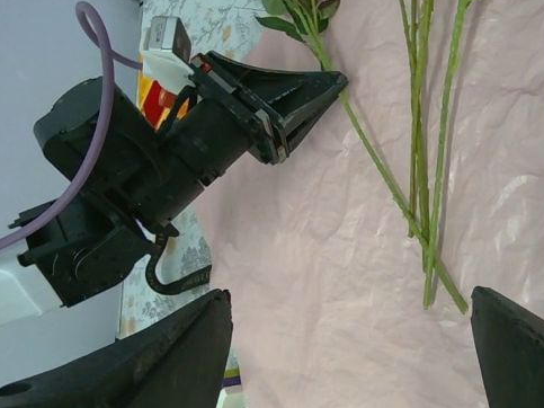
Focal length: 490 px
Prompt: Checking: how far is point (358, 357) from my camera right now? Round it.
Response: roughly 16 in

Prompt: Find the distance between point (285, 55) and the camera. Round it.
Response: roughly 22 in

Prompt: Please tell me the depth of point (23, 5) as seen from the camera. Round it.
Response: roughly 35 in

